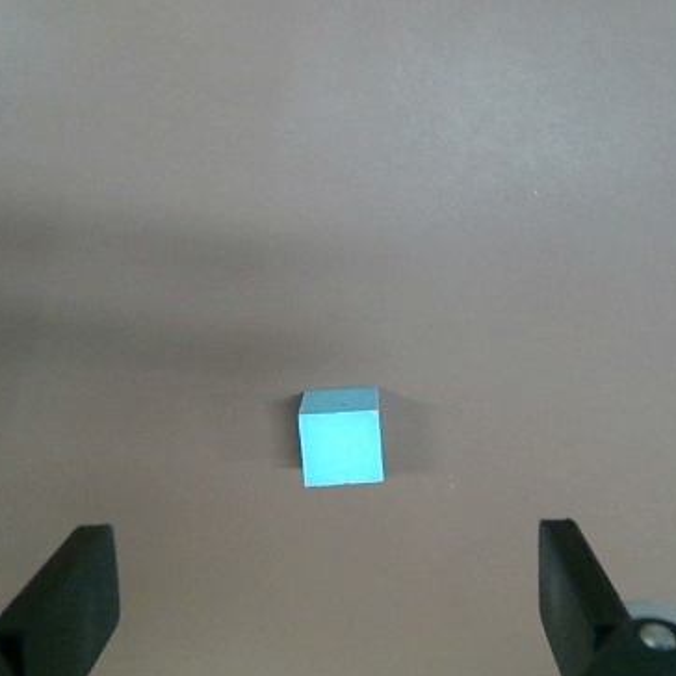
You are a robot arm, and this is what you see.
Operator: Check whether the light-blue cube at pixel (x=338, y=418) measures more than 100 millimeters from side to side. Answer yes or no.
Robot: no
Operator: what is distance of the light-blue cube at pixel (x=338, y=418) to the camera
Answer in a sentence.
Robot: The photo places the light-blue cube at pixel (x=338, y=418) at a depth of 542 millimeters.
